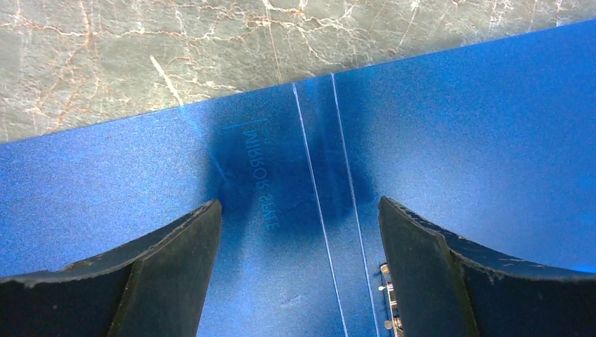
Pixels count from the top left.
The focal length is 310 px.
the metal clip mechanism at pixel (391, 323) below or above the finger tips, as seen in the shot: Below
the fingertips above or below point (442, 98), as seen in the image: Below
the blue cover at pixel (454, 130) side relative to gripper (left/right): Right
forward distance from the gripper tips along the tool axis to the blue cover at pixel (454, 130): 3.2 cm
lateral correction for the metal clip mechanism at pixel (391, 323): Right
